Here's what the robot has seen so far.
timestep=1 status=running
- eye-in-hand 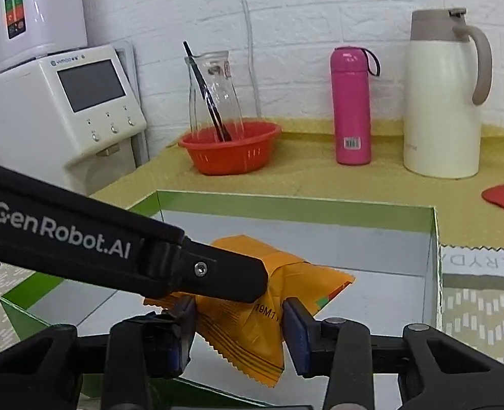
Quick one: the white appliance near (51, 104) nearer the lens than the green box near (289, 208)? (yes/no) no
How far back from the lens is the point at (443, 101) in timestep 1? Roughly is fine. 19 in
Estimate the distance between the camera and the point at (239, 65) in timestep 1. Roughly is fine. 28 in
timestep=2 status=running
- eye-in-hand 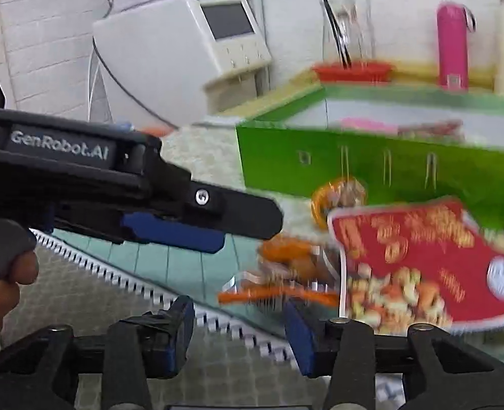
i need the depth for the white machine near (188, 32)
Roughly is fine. 31 in
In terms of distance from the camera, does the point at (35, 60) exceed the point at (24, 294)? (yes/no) yes
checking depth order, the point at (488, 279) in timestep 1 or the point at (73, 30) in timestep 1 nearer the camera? the point at (488, 279) in timestep 1
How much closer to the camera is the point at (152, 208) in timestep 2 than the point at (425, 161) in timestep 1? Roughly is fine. 16 in
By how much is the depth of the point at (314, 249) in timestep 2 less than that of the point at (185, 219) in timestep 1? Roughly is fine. 8 in
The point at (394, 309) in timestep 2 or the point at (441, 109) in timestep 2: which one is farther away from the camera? the point at (441, 109) in timestep 2
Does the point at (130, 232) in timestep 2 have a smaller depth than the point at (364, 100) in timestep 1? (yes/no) yes
